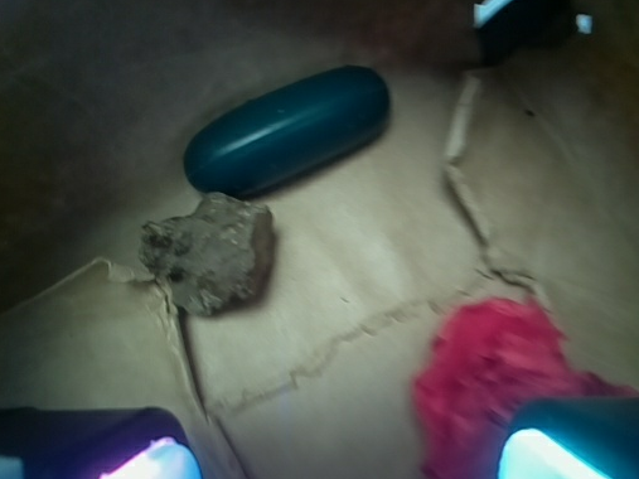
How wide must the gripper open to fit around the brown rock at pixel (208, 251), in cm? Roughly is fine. About 4 centimeters.
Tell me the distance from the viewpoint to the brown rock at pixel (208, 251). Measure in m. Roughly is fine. About 0.11 meters.
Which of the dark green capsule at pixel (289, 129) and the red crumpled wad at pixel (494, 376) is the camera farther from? The dark green capsule.
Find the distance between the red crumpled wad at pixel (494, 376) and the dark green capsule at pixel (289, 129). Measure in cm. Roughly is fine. About 9 centimeters.
